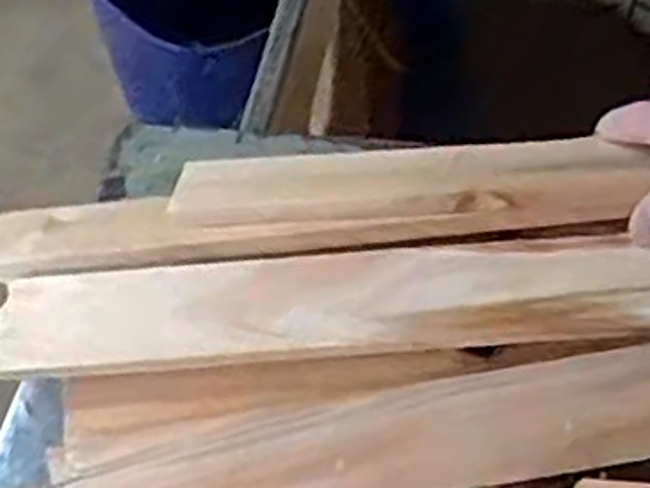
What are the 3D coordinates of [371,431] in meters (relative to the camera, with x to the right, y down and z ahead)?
(0.028, 0.113, 0.689)

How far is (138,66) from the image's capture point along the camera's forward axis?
1.55 m

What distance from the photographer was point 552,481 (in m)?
0.68

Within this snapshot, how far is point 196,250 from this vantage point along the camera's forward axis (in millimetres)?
739

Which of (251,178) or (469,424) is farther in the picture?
(251,178)

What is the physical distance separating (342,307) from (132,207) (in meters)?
0.17

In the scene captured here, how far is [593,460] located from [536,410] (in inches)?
1.78

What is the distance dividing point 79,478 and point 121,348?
82 mm

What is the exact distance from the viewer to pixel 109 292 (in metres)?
0.73

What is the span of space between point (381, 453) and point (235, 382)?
9.9 cm

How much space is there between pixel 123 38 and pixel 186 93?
106mm

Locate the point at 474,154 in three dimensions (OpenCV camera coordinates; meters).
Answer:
(0.098, -0.059, 0.754)

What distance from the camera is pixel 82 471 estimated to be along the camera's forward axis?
0.69m

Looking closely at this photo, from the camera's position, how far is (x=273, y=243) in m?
0.74

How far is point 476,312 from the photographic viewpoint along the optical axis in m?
0.69

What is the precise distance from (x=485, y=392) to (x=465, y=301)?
2.23 inches

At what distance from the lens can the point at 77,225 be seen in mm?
771

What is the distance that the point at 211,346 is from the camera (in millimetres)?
703

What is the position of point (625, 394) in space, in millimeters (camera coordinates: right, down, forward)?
(182, 91, 682)
